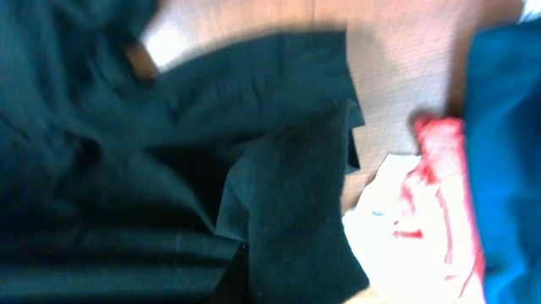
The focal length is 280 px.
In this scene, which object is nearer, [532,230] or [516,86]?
[516,86]

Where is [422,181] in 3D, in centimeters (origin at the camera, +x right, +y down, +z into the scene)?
(13.6, 2.7, 24.1)

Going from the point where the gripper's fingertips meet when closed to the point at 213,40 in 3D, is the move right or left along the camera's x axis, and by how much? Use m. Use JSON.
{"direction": "left", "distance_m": 0.046}

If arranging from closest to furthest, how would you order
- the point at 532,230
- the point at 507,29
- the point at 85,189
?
the point at 507,29
the point at 532,230
the point at 85,189

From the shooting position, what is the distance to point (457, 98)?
0.223 metres

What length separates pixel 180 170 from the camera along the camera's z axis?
0.259m

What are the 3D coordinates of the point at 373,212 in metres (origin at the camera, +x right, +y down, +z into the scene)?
(0.099, 0.058, 0.258)

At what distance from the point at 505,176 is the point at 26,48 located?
0.413m

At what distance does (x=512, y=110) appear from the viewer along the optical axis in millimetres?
196

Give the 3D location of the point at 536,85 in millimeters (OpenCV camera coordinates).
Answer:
(182, -44, 184)

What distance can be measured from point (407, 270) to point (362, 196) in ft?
0.315

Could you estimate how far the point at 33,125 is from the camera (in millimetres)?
255

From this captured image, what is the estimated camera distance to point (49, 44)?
23.2 cm

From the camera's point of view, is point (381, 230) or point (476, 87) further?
point (381, 230)

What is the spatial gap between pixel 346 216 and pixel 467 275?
0.426 ft

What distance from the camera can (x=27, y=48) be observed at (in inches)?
9.25

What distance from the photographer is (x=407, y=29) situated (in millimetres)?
211

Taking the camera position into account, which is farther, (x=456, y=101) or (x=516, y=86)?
(x=456, y=101)

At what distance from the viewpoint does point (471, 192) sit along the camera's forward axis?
23.1 centimetres

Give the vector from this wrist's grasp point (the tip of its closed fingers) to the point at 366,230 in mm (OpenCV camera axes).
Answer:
(96, 42, 170)

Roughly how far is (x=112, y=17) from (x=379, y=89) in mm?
230

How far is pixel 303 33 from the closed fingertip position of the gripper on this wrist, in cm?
18.3

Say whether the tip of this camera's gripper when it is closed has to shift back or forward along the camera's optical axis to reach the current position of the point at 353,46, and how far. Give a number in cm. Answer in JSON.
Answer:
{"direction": "forward", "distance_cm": 12.5}

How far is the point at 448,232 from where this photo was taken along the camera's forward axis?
249 mm

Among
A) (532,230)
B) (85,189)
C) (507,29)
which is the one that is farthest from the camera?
(85,189)

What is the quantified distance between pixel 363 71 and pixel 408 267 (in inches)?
7.86

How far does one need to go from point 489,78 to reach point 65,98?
0.346 metres
